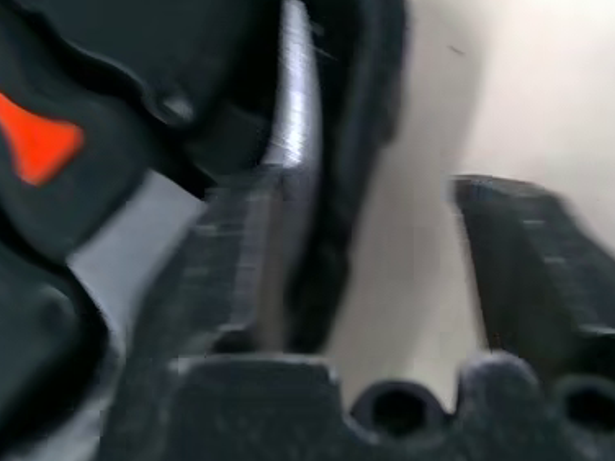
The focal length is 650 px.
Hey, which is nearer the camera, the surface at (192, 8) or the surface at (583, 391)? The surface at (583, 391).
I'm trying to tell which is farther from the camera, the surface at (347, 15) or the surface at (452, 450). The surface at (347, 15).
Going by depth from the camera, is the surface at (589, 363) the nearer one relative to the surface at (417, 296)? Yes.
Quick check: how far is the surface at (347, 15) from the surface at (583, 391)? 8.9 centimeters.
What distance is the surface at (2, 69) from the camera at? 13.0 centimeters.
